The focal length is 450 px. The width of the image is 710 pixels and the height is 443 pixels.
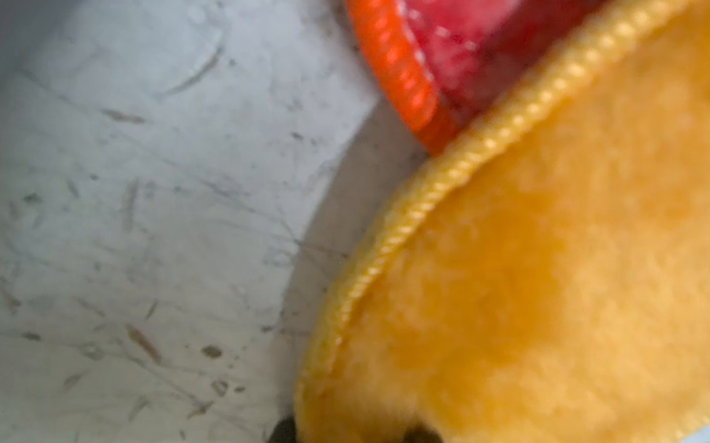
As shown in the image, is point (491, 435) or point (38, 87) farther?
point (491, 435)

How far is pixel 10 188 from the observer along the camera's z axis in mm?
69

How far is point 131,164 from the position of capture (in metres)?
0.067

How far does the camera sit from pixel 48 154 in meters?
0.066

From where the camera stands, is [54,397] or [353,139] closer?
[353,139]

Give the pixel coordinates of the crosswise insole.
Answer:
[653, 241]

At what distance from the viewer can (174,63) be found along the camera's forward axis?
60 mm

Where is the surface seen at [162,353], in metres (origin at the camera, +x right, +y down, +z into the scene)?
(-0.037, 0.023, 0.087)

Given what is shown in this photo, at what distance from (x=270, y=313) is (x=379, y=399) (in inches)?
0.97

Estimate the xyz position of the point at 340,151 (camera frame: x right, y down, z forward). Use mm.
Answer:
(-2, -10, 68)

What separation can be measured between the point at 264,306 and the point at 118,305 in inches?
1.01

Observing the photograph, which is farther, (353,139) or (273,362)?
(273,362)

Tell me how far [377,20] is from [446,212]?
0.095 feet

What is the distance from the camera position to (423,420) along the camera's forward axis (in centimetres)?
8.6

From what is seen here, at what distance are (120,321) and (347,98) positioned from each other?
5.6 cm

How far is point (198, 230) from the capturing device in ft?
0.243

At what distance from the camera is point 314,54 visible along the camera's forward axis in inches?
2.38

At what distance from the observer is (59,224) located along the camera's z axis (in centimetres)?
7.2
